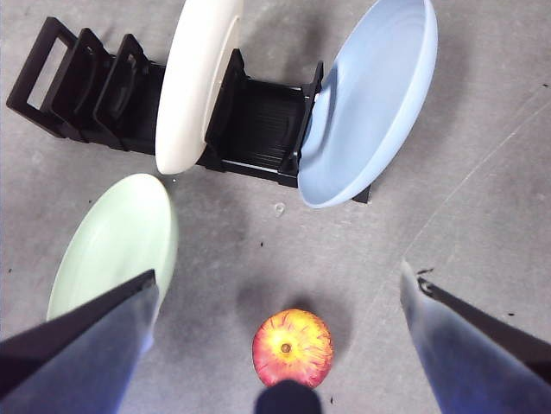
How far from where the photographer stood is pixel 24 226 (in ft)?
1.56

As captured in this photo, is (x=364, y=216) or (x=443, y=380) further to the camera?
(x=364, y=216)

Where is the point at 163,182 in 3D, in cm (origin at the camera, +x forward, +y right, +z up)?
(46.0, -13.1, 2.8)

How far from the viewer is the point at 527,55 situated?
421 mm

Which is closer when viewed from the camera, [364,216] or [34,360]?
[34,360]

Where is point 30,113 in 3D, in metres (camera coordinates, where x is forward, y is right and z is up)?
(0.437, -0.271, 0.103)

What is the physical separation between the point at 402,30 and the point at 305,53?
18.4 centimetres

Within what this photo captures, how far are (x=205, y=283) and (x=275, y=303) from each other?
7.8 cm

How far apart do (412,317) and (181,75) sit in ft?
0.78

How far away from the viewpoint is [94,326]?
0.258ft

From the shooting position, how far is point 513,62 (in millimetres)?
422

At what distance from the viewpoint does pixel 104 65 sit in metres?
0.47

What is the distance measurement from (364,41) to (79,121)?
0.33 meters

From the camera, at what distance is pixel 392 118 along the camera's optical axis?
253mm

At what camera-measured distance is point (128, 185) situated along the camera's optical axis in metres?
0.44

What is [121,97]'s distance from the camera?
440 millimetres

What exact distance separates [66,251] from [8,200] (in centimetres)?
12.8

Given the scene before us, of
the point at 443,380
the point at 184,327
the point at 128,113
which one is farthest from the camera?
the point at 128,113

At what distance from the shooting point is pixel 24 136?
510 millimetres

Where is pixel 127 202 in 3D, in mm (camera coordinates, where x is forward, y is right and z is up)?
(438, -165, 5)

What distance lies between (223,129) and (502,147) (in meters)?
0.29

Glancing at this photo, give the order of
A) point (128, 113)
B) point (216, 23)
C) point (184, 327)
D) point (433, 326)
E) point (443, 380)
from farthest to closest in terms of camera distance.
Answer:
point (128, 113) → point (184, 327) → point (216, 23) → point (433, 326) → point (443, 380)

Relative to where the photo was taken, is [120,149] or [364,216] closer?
[364,216]
